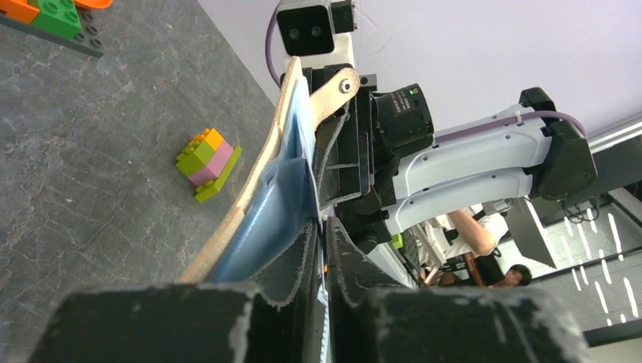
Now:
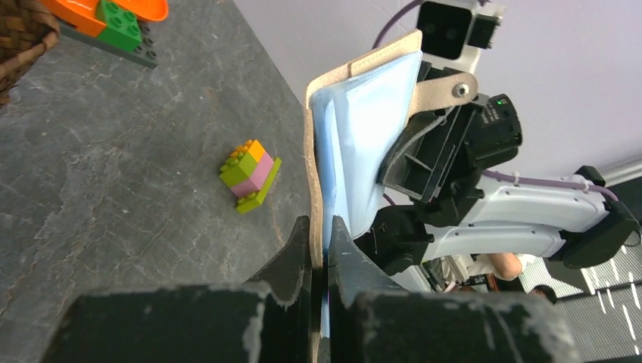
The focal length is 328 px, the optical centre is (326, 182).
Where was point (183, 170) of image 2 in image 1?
[135, 159]
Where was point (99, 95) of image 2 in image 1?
[36, 84]
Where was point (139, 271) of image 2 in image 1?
[86, 260]
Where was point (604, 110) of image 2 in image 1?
[558, 91]
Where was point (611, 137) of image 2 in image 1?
hidden
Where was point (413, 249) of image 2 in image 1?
[373, 230]
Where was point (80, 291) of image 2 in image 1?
[17, 280]
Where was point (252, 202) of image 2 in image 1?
[210, 189]
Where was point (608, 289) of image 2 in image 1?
[581, 266]
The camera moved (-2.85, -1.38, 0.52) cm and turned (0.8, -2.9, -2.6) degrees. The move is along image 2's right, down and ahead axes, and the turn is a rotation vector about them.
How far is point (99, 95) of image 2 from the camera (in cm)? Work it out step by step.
In image 1: (36, 84)
Lens distortion: small
With the camera's turn undone = (36, 84) rotated by (-0.8, 2.9, 2.6) degrees = (70, 81)
Parallax in x = 70 - 99 = -29 px
Pixels from centre = 70 - 326 = -256 px
Depth = (focal length · move right - pixels from centre · move ahead) / parallax = (328 · (-2.85) - (-256) · 0.52) / (-29) = (-934.8 - (-133.12)) / (-29) = -801.68 / (-29) = 27.6 cm
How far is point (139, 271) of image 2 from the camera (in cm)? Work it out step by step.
In image 1: (86, 260)
Lens distortion: small
With the camera's turn undone = (86, 260) rotated by (-0.8, 2.9, 2.6) degrees = (107, 252)
Parallax in x = 107 - 139 = -32 px
Pixels from centre = 107 - 326 = -219 px
Depth = (focal length · move right - pixels from centre · move ahead) / parallax = (328 · (-2.85) - (-219) · 0.52) / (-32) = (-934.8 - (-113.88)) / (-32) = -820.92 / (-32) = 25.7 cm
